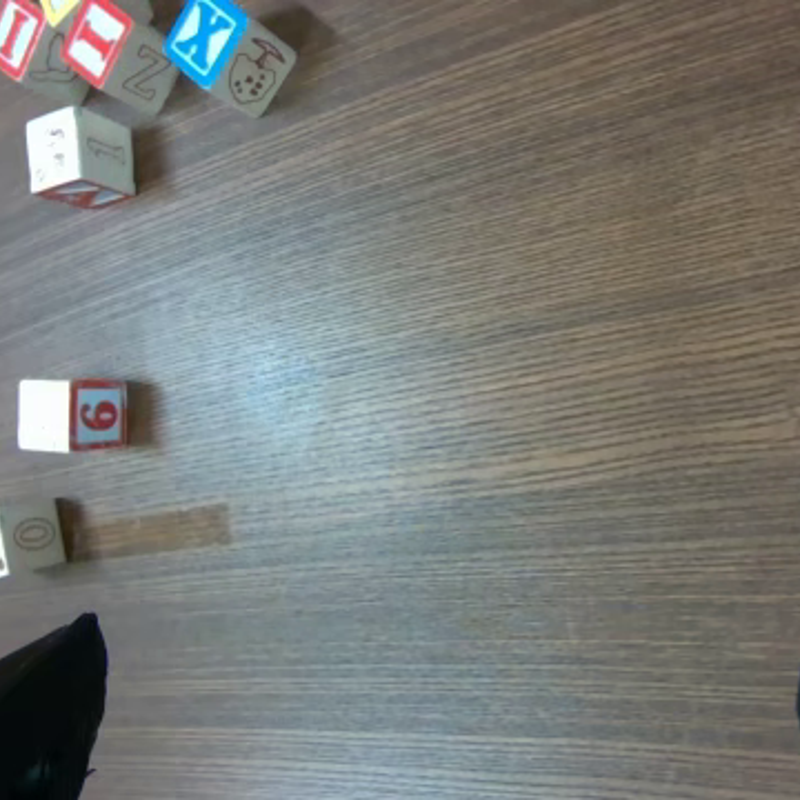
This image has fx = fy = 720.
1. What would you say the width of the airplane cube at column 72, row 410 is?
I'd estimate 0.028 m.
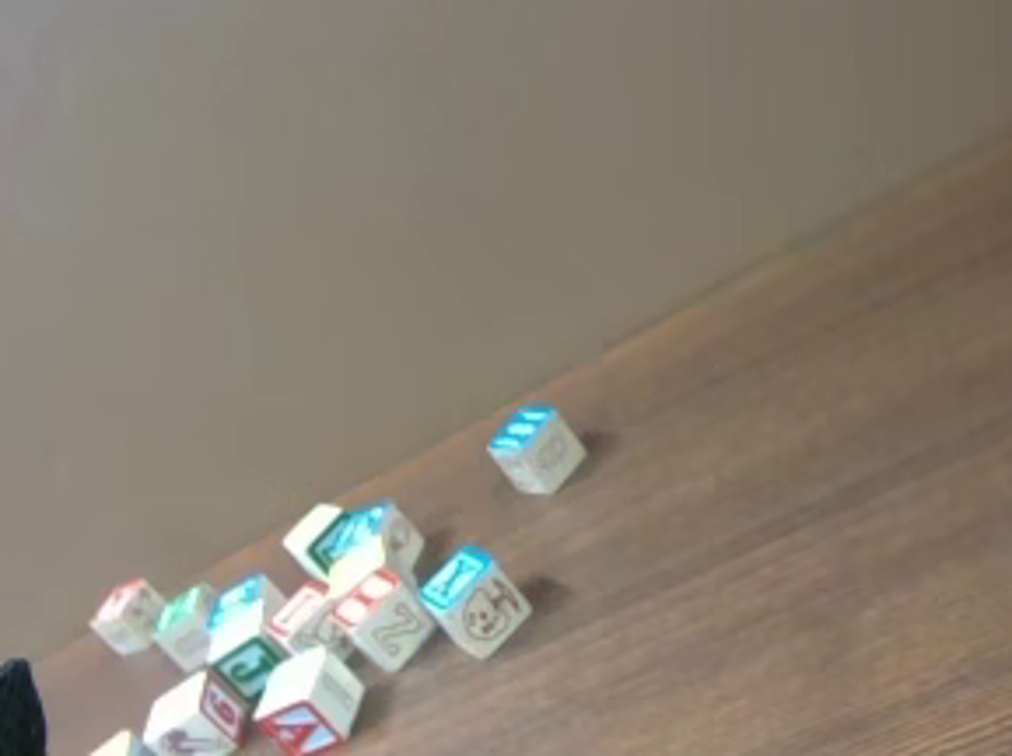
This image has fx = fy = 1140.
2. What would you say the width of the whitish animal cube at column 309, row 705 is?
I'd estimate 0.039 m.
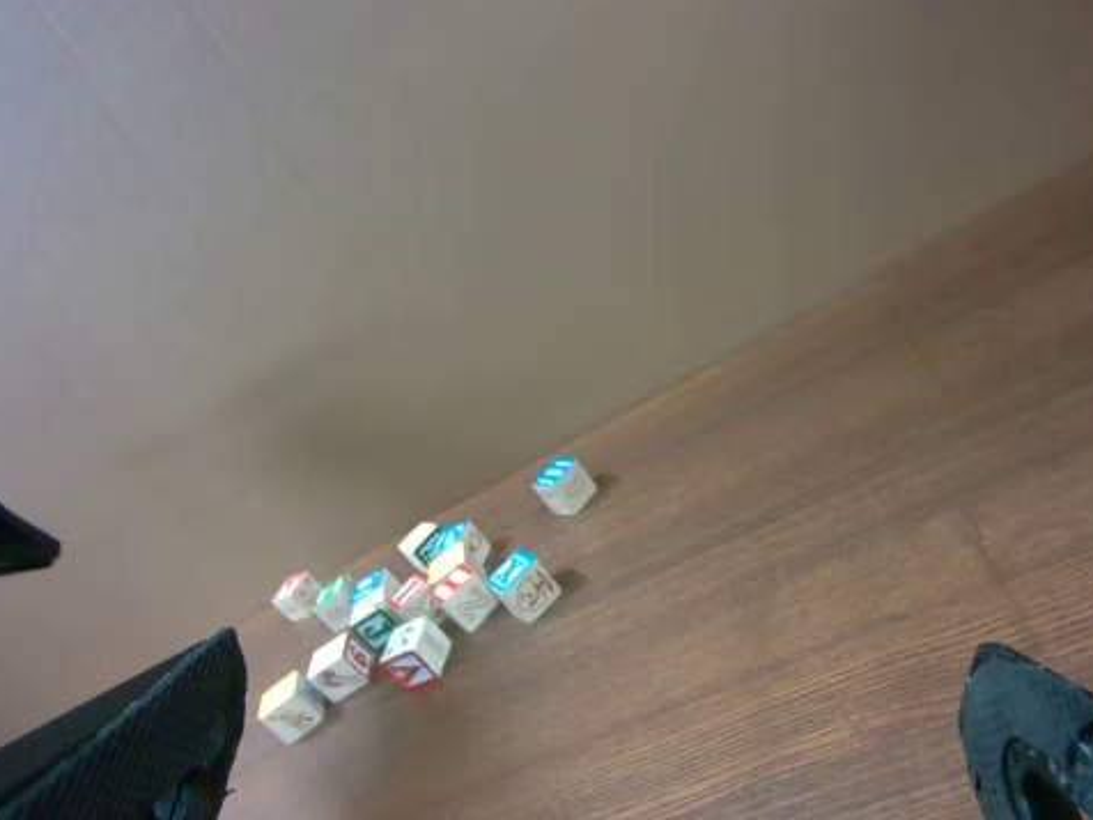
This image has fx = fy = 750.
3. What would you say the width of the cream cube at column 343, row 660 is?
I'd estimate 0.042 m.
